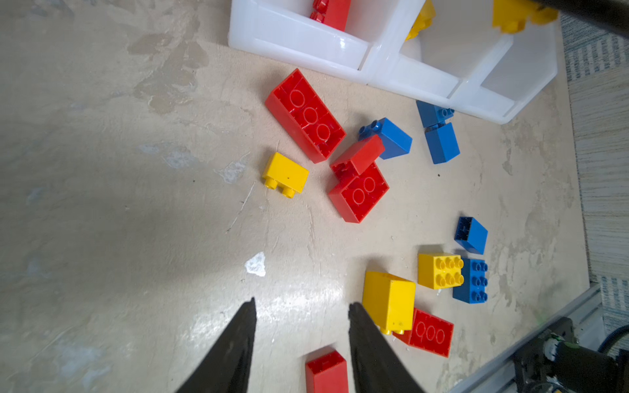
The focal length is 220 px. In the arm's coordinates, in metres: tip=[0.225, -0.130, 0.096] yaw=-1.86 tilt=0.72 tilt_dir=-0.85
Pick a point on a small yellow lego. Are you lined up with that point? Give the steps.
Small yellow lego: pixel (285, 174)
Going straight down, the gripper lands at: (254, 274)
Error right in the picture: about 0.017 m
Error up in the picture: about 0.072 m
Picture right, in the arm's axes = (cos(yaw), sin(yaw)) = (cos(-1.86), sin(-1.86)) = (-0.285, -0.958)
Picture up, in the arm's axes = (-sin(yaw), cos(yaw)) = (0.958, -0.285)
Move = error right * picture right + error up * picture up = 0.017 * (-0.285, -0.958) + 0.072 * (0.958, -0.285) = (0.064, -0.037) m
Goal = tip + move = (0.225, -0.130) + (0.064, -0.037) = (0.289, -0.167) m
Length of the move = sqrt(0.064^2 + (-0.037)^2) = 0.074 m
Lined up (within 0.02 m)? 0.074 >= 0.02, so no
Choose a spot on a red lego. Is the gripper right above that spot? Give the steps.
Red lego: pixel (295, 105)
Going straight down, the gripper lands at: (254, 274)
Error right in the picture: about 0.022 m
Error up in the picture: about 0.121 m
Picture right, in the arm's axes = (cos(yaw), sin(yaw)) = (cos(-1.86), sin(-1.86)) = (-0.285, -0.958)
Picture up, in the arm's axes = (-sin(yaw), cos(yaw)) = (0.958, -0.285)
Move = error right * picture right + error up * picture up = 0.022 * (-0.285, -0.958) + 0.121 * (0.958, -0.285) = (0.110, -0.056) m
Goal = tip + move = (0.225, -0.130) + (0.110, -0.056) = (0.335, -0.186) m
Length of the move = sqrt(0.110^2 + (-0.056)^2) = 0.123 m
Lined up (within 0.02 m)? 0.123 >= 0.02, so no
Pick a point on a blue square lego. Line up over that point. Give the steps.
Blue square lego: pixel (396, 141)
Going straight down, the gripper lands at: (254, 274)
Error right in the picture: about 0.119 m
Error up in the picture: about 0.106 m
Picture right, in the arm's axes = (cos(yaw), sin(yaw)) = (cos(-1.86), sin(-1.86)) = (-0.285, -0.958)
Picture up, in the arm's axes = (-sin(yaw), cos(yaw)) = (0.958, -0.285)
Move = error right * picture right + error up * picture up = 0.119 * (-0.285, -0.958) + 0.106 * (0.958, -0.285) = (0.068, -0.144) m
Goal = tip + move = (0.225, -0.130) + (0.068, -0.144) = (0.293, -0.274) m
Length of the move = sqrt(0.068^2 + (-0.144)^2) = 0.159 m
Lined up already (within 0.02 m)? 0.159 >= 0.02, so no
